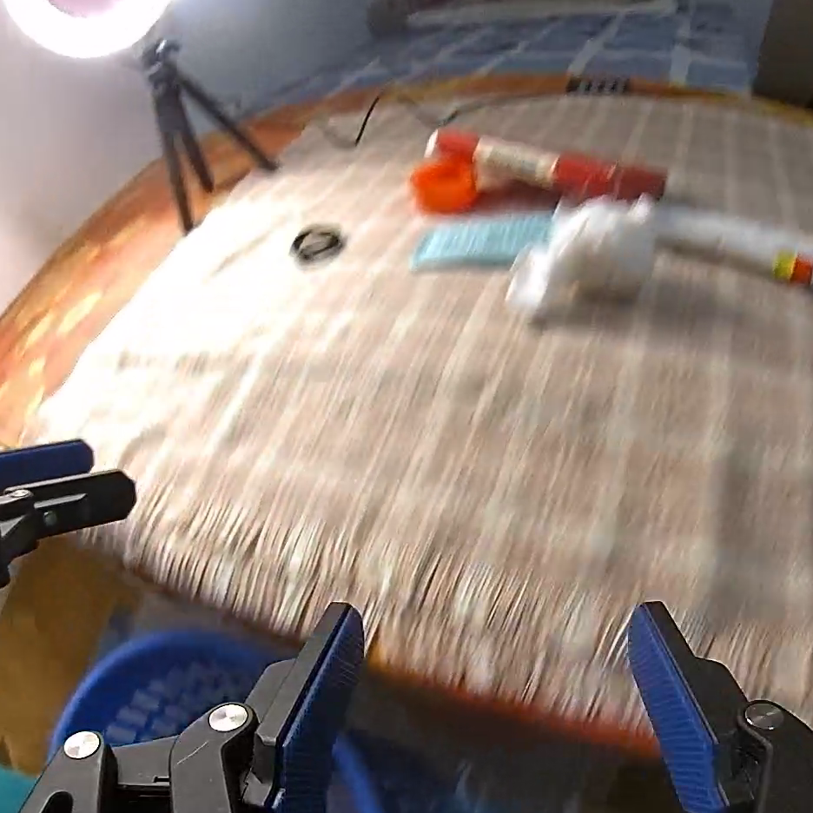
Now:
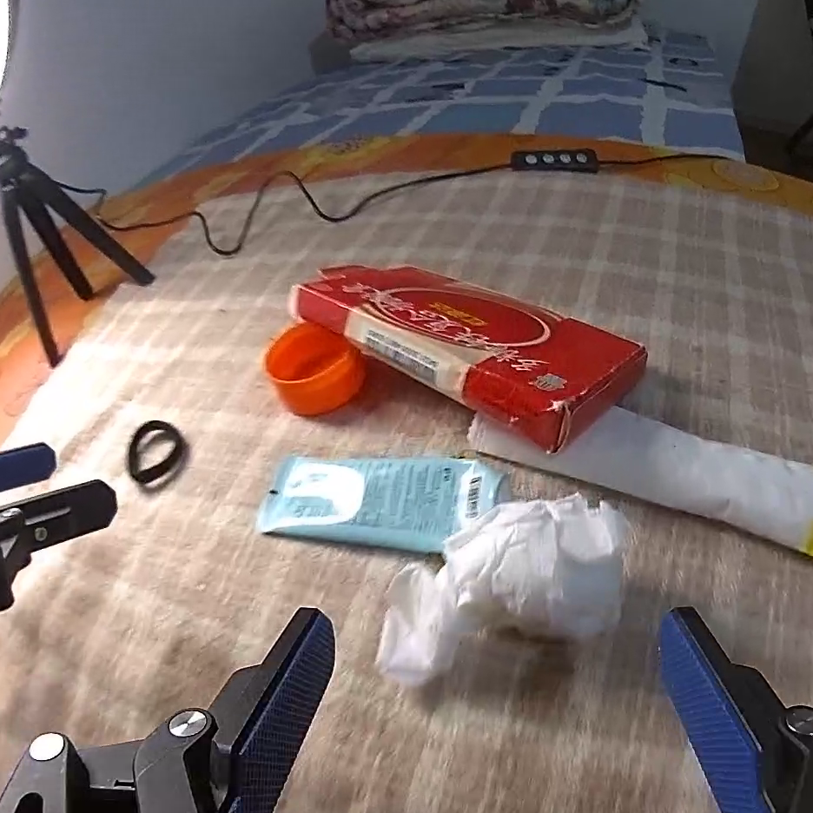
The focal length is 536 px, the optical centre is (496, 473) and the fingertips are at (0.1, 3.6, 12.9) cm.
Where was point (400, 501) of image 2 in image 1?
[513, 241]
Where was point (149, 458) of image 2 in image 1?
[310, 247]
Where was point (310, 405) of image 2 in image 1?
[446, 202]
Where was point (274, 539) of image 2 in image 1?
[422, 271]
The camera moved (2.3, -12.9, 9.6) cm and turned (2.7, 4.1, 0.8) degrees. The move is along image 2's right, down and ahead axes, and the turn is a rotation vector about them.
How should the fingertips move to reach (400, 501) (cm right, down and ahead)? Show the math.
Same point in image 1: (513, 241)
Lens distortion: too large to triangulate
Depth by eye ~ 19.4 cm
Right of the camera = (x - centre x) * depth / focal length = (400 - 496) * 19.4 / 536 = -3.5 cm
Down from the camera = (y - centre y) * depth / focal length = (501 - 473) * 19.4 / 536 = 1.0 cm
From the fingertips = (right, down, depth) - fingertips = (-3.5, 1.0, 19.4) - (0.1, 3.6, 12.9) = (-3.6, -2.6, 6.5) cm
Between the fingers? no
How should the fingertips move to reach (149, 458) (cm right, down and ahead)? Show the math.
Same point in image 1: (310, 247)
Lens distortion: too large to triangulate
Depth by eye ~ 23.5 cm
Right of the camera ~ -17.9 cm
Down from the camera ~ -0.8 cm
From the fingertips = (right, down, depth) - fingertips = (-17.9, -0.8, 23.5) - (0.1, 3.6, 12.9) = (-18.0, -4.4, 10.6) cm
Between the fingers? no
